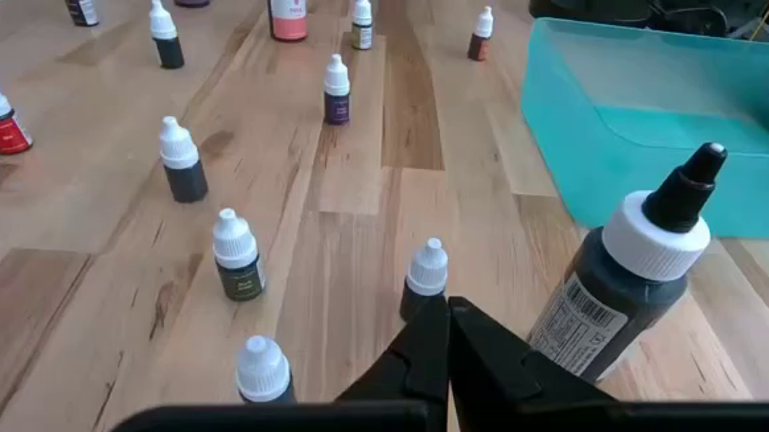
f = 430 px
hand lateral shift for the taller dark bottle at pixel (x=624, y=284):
right by 0.056 m
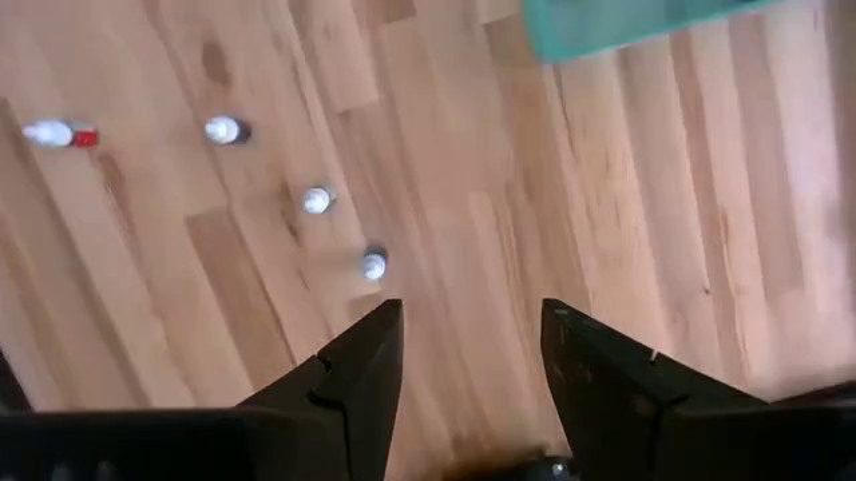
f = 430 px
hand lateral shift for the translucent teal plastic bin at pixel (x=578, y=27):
right by 0.097 m
